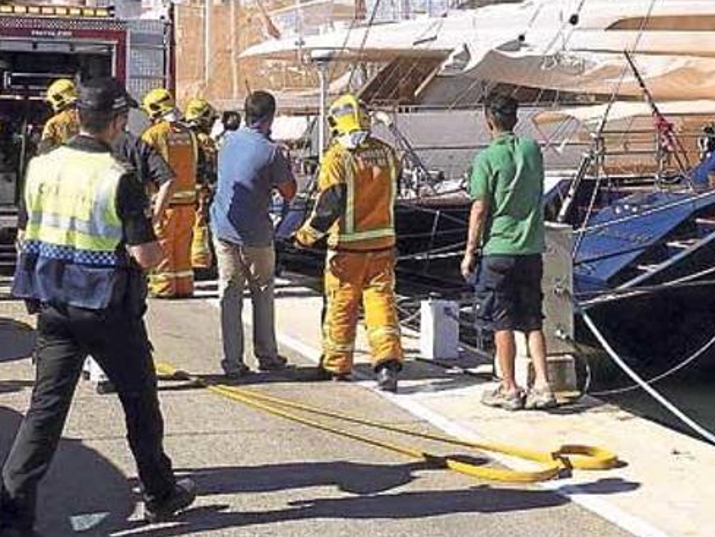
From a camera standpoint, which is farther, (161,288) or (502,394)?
(161,288)

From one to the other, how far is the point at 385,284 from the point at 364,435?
1.44m

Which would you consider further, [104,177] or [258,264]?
[258,264]

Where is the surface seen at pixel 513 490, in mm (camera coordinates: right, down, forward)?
(685, 975, 6428)

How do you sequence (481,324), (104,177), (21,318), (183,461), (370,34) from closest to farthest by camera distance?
(104,177)
(183,461)
(481,324)
(21,318)
(370,34)

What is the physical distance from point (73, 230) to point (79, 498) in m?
1.38

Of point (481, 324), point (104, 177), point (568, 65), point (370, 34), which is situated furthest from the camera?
point (370, 34)

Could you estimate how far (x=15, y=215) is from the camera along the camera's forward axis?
52.3 ft

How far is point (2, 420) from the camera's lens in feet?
26.1

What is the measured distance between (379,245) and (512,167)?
106 centimetres

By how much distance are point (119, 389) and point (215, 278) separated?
9626mm

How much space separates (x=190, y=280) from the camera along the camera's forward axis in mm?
13659

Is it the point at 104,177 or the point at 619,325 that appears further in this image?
the point at 619,325

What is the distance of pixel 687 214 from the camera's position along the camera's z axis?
1404 centimetres

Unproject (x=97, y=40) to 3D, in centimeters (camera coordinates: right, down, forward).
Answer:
(-275, -242, 1594)

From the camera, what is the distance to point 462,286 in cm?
1769

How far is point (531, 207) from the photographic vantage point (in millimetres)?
8018

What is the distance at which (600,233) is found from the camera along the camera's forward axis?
48.0ft

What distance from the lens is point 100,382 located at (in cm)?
864

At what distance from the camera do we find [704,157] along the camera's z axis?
57.1ft

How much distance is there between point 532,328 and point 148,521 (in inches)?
115

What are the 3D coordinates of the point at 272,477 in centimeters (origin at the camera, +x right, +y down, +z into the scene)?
(-38, 93, 663)

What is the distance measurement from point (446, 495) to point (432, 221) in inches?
441
